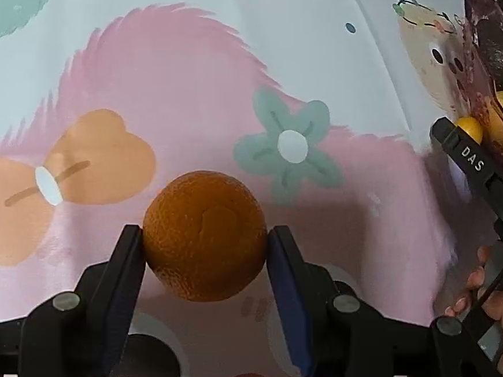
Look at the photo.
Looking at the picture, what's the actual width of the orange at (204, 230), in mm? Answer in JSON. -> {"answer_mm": 38}
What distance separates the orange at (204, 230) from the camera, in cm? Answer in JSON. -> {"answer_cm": 10.0}
